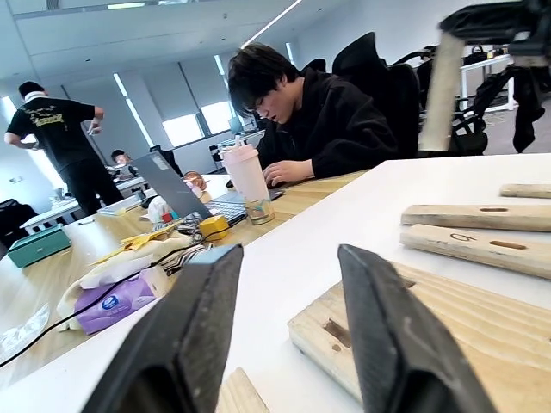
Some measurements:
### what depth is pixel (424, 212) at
Maybe 37.6 centimetres.

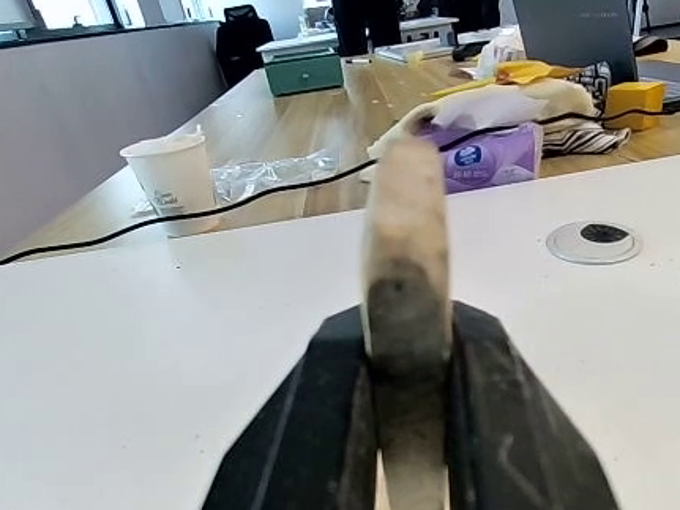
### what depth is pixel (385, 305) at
Maybe 6.6 centimetres.

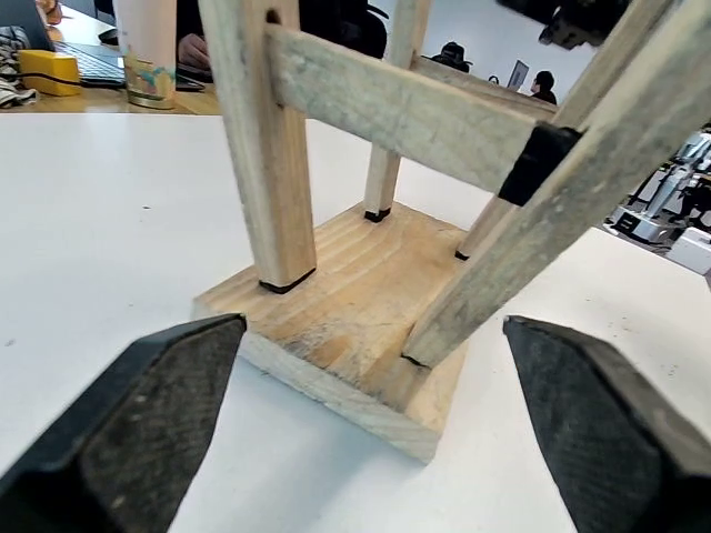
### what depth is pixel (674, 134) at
Maybe 7.7 centimetres.

